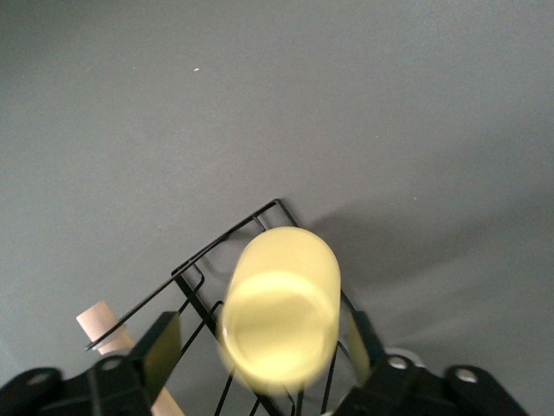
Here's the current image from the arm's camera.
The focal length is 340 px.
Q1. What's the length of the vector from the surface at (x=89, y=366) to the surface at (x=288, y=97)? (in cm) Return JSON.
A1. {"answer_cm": 36.4}

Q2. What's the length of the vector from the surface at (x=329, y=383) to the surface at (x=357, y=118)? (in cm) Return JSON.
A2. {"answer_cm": 25.2}

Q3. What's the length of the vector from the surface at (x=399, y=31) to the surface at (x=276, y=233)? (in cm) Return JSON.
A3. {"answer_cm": 19.4}

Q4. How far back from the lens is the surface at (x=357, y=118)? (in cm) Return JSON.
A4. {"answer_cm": 28.6}

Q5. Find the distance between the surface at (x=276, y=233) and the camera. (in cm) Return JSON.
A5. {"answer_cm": 22.3}

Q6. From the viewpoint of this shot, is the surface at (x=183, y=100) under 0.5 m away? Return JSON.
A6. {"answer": true}

